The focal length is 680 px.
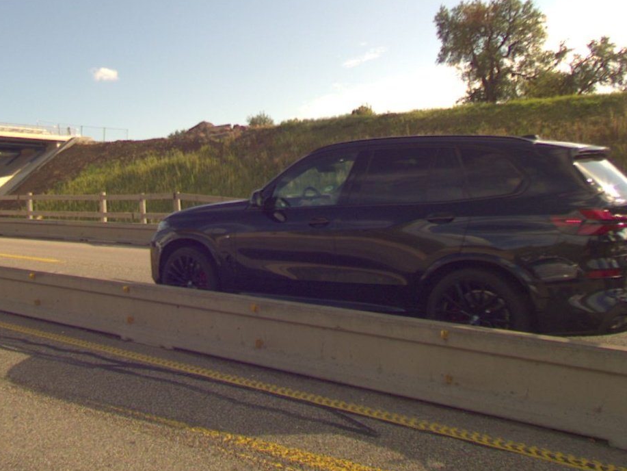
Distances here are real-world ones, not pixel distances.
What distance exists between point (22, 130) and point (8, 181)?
6064mm

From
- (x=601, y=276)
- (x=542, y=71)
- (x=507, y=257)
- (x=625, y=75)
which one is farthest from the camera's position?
(x=542, y=71)

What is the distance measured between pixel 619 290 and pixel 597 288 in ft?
0.44

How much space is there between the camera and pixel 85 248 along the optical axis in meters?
16.0

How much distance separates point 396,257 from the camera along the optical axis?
5584 mm

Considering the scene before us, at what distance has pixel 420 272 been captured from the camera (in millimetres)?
5647

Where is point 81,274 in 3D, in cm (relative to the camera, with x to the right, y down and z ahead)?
(-381, 62, 1090)

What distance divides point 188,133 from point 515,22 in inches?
1316

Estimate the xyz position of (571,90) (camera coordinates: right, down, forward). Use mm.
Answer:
(20963, -11696, 58571)

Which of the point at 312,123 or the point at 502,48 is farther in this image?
the point at 502,48

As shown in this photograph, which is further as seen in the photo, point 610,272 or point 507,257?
point 507,257

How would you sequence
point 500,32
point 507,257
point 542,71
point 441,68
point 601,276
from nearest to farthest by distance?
point 601,276 → point 507,257 → point 500,32 → point 542,71 → point 441,68

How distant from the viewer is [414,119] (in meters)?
56.1

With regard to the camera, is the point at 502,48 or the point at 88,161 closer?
the point at 502,48

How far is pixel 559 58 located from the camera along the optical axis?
5690 cm

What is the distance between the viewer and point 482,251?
5.25 metres

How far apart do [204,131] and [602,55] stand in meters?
37.1

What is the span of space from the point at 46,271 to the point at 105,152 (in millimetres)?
66728

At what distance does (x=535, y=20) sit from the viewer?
215 ft

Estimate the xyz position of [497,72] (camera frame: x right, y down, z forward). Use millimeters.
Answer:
(17999, -15892, 69562)

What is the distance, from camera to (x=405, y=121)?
2209 inches

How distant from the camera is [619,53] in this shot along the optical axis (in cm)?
5805

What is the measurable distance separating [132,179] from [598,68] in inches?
1669
